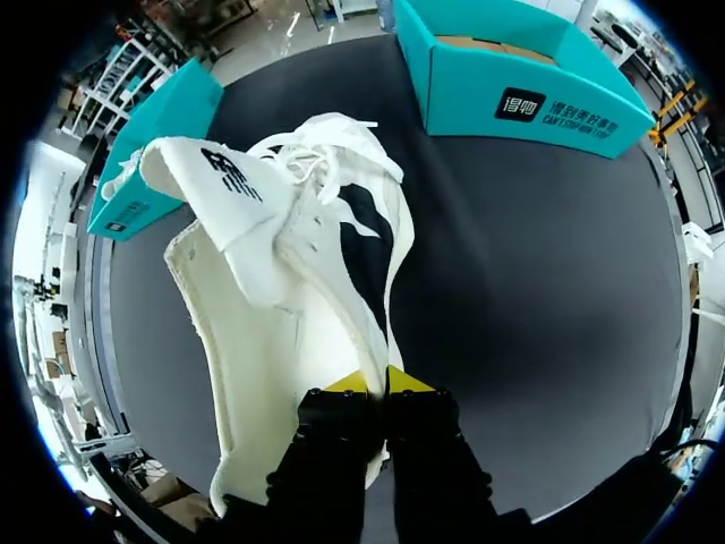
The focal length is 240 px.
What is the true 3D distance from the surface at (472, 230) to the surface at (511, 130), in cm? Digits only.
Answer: 15.6
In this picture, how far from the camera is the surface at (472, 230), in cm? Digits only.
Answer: 24.7
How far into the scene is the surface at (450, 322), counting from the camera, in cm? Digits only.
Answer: 24.3
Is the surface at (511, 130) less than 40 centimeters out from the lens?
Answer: yes
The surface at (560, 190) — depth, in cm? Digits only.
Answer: 23.7
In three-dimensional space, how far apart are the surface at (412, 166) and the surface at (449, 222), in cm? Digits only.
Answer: 8.2
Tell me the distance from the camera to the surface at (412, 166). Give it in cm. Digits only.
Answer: 26.0
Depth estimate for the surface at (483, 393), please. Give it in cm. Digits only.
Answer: 23.2
